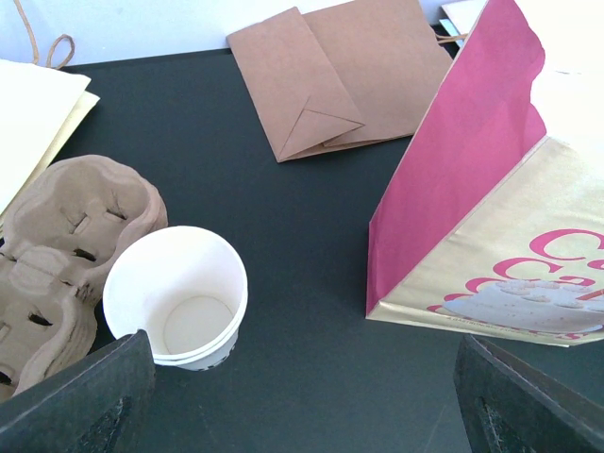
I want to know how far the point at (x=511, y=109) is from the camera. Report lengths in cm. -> 15.7 centimetres
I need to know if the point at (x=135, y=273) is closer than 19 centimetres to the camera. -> No
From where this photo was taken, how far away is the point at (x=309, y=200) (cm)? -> 42.8 centimetres
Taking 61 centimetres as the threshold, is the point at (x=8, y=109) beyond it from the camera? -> No
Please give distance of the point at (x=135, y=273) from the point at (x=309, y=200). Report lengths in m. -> 0.222 metres
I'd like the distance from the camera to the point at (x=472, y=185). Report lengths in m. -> 0.181 metres
